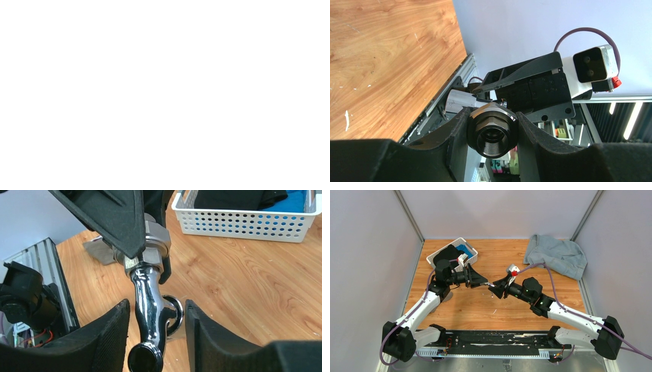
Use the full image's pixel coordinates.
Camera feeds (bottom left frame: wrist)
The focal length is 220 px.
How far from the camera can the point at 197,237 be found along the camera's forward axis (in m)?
0.532

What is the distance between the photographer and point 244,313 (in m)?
0.391

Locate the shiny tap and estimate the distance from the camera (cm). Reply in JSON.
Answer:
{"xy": [148, 304], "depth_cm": 12.9}

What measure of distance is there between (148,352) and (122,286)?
1.281ft

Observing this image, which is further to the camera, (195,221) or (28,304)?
(195,221)

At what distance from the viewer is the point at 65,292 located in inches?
20.84

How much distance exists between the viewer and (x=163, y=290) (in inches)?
18.30

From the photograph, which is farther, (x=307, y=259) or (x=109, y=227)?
(x=307, y=259)

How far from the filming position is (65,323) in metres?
0.464

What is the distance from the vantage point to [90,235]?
64.2 cm

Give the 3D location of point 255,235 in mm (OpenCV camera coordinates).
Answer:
(208, -100, 470)

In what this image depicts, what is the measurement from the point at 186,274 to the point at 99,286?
206mm

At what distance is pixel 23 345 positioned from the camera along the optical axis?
467 millimetres

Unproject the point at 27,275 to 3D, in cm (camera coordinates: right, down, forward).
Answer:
(-23.9, -1.1, 39.4)

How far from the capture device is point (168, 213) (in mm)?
615

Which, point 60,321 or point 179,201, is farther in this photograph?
point 179,201

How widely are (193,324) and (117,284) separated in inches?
16.00

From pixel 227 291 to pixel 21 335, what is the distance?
0.450 m
